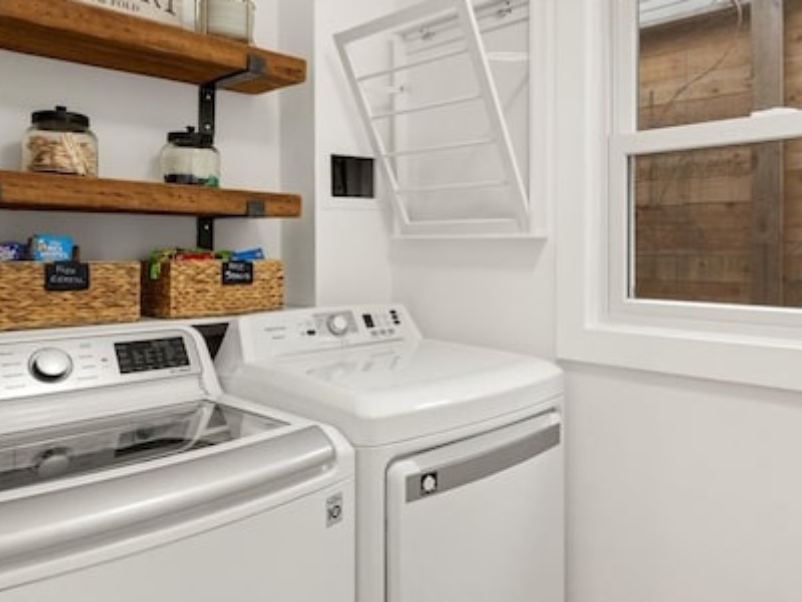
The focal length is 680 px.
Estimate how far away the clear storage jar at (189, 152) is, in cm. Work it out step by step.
Endpoints: (159, 157), (220, 157)
Real span ≈ 17.7 cm
Span in pixels = 220 - 159 = 61 px
Depth = focal length × real span / span in pixels = 680 × 17.7 / 61 = 197.3 cm
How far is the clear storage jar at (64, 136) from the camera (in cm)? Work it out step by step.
Endpoints: (22, 143), (98, 143)
Real span ≈ 19.1 cm
Span in pixels = 98 - 22 = 76 px
Depth = focal length × real span / span in pixels = 680 × 19.1 / 76 = 170.9 cm
